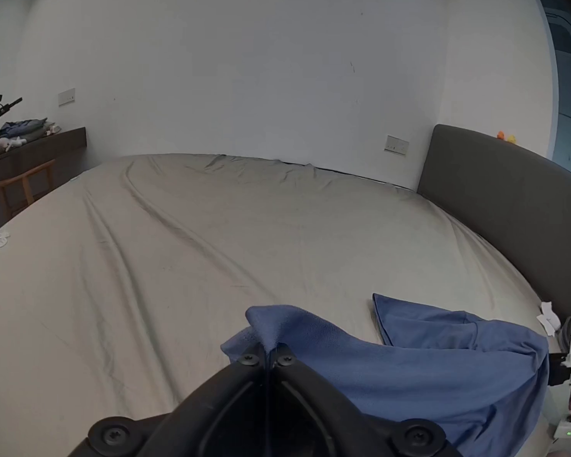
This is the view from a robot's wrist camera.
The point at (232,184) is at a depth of 772 mm.
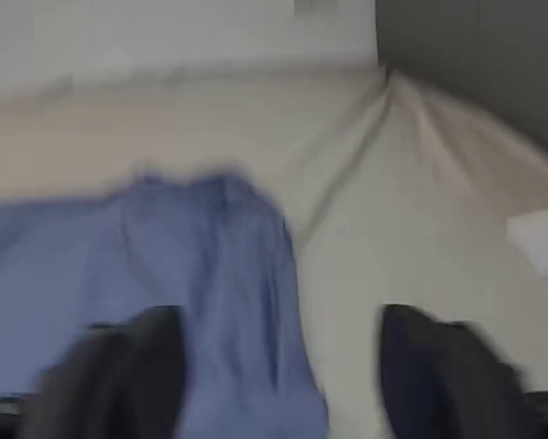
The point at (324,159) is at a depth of 639 mm.
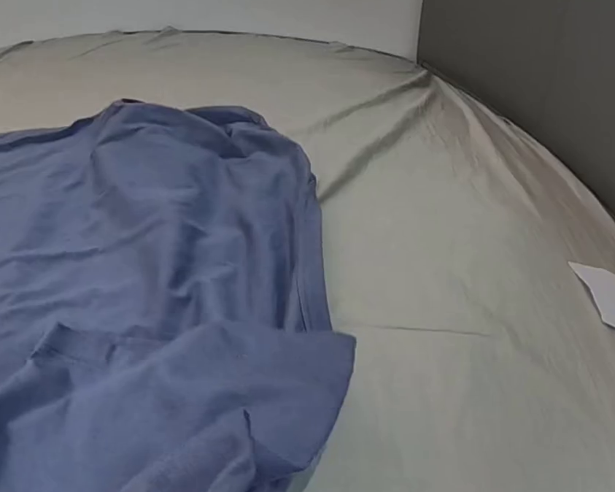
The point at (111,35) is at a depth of 1155 mm.
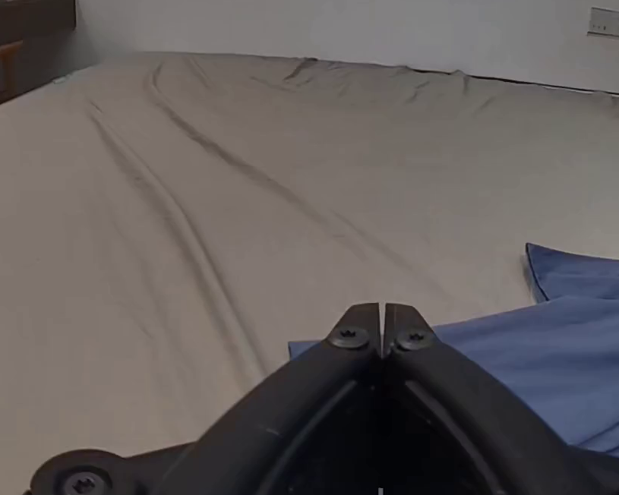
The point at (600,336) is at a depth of 334 mm.
